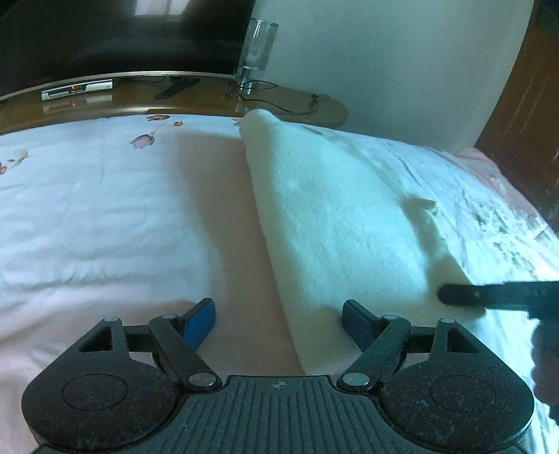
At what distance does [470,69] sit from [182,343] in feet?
6.25

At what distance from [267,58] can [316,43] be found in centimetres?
27.5

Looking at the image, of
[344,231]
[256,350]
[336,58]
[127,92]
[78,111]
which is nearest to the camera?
[256,350]

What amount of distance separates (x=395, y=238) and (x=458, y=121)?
69.29 inches

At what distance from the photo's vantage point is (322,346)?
13.6 cm

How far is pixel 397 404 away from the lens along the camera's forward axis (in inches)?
1.91

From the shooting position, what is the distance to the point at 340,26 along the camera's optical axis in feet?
2.70

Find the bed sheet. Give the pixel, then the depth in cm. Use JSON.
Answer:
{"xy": [104, 209], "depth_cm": 17.4}

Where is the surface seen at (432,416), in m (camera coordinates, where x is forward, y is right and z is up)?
(0.042, 0.035, -0.040)

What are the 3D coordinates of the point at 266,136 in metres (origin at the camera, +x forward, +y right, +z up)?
(0.228, -0.012, 0.097)

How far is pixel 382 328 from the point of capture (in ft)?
0.33

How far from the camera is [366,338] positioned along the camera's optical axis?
0.11 meters

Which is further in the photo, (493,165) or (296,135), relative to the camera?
(493,165)

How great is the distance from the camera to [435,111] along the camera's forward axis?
1.25 metres

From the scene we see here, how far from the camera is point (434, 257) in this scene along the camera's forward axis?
8.25 inches

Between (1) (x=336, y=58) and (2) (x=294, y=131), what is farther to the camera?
(1) (x=336, y=58)

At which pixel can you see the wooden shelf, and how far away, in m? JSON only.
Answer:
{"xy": [196, 101], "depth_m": 0.637}

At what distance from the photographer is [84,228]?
155 millimetres

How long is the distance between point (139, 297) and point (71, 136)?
0.910 feet
